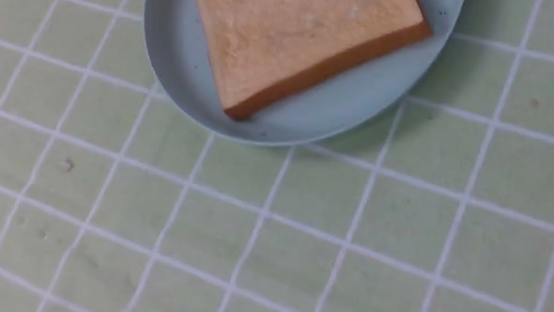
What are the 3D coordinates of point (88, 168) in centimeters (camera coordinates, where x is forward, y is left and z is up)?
(48.9, 10.3, -0.7)

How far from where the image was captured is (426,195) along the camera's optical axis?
0.404 m

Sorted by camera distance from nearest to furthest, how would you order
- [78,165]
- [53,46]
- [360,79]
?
[360,79]
[78,165]
[53,46]

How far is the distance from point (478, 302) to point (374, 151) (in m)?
0.092

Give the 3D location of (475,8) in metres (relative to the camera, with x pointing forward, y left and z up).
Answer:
(0.427, -0.102, 0.076)

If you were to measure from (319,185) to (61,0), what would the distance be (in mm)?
221

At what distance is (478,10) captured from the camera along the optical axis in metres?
0.426

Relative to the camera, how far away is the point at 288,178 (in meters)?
0.437

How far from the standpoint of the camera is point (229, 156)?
17.95 inches

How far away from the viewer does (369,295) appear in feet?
1.308

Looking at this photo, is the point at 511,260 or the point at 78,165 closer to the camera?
the point at 511,260

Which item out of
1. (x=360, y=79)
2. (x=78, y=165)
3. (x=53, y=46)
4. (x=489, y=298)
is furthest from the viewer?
(x=53, y=46)

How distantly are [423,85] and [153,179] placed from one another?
0.504ft

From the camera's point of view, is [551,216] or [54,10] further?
[54,10]

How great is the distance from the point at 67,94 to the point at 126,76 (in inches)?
1.52

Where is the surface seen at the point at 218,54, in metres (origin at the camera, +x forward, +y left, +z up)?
(0.458, 0.031, 0.054)

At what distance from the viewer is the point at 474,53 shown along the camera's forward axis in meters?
0.419

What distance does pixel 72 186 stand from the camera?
0.489 metres

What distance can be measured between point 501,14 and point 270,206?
153mm

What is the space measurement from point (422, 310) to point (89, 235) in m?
0.188

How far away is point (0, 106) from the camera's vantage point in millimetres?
531

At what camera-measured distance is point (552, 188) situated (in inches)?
14.98

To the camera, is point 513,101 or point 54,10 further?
point 54,10
